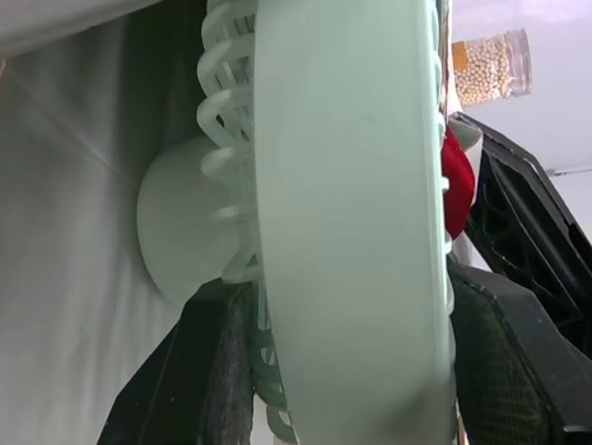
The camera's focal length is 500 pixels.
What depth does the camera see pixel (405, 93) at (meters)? ~0.066 meters
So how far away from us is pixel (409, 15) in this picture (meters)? ~0.066 meters
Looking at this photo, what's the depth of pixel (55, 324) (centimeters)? ~12.1 centimeters
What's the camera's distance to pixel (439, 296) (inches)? ~2.6 inches
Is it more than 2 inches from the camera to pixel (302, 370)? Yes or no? Yes
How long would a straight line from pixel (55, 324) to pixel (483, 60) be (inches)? ~17.1 inches
